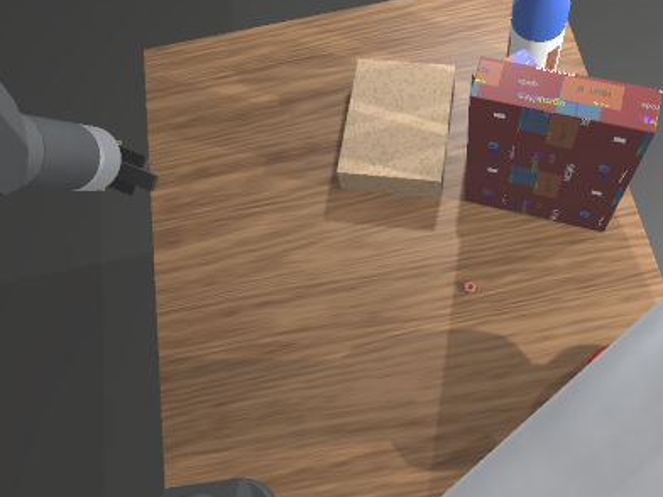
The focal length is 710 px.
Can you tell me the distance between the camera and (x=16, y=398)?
1704 mm

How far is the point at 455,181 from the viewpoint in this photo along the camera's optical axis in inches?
41.08

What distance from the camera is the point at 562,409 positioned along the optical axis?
1.090 feet

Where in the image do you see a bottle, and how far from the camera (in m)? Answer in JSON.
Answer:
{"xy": [542, 5], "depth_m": 0.884}

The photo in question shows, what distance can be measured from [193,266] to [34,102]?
1217mm

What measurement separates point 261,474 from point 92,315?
0.955 metres

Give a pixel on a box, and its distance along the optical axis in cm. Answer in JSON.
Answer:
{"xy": [555, 141], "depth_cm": 80.1}

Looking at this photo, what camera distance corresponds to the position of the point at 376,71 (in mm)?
1068

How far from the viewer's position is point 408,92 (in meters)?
1.047

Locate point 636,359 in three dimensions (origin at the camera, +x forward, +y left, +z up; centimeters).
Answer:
(32.5, -14.4, -5.2)

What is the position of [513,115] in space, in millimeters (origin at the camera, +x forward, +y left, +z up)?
(781, -206, 151)

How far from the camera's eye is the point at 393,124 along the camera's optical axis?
1030 millimetres

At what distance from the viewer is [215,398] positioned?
982 mm

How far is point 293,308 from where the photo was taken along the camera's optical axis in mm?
1011
